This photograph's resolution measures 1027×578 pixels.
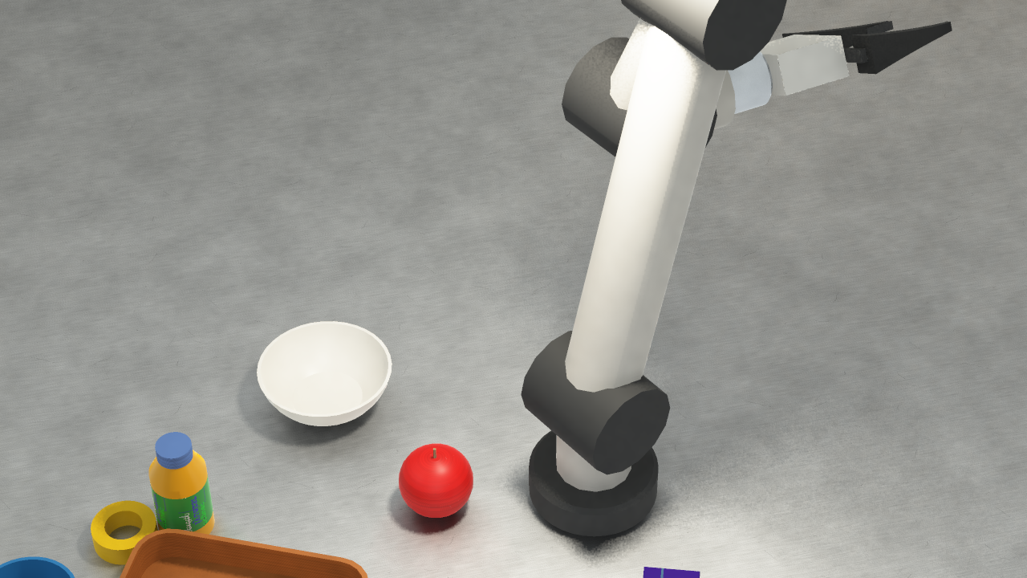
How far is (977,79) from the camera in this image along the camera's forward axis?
229.8cm

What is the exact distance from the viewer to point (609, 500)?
5.981ft

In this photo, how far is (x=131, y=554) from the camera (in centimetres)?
178.5

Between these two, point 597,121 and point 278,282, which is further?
point 278,282

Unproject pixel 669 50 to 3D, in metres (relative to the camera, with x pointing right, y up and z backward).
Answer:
(0.115, 0.175, -1.590)

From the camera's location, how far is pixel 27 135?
224.2 centimetres

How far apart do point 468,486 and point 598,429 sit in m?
0.149

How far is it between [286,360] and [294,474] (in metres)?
0.123

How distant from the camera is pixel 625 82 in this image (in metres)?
1.671

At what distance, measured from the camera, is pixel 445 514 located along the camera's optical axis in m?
1.834

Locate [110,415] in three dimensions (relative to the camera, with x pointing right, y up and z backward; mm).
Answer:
(-363, -114, -1948)

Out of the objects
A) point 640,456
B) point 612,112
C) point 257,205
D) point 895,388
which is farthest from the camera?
point 257,205

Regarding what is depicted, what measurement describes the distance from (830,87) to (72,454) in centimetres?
89.4

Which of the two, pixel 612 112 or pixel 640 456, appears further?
pixel 640 456

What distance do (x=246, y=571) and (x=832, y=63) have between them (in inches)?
25.22

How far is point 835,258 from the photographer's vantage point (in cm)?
209.5

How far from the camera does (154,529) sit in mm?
1825
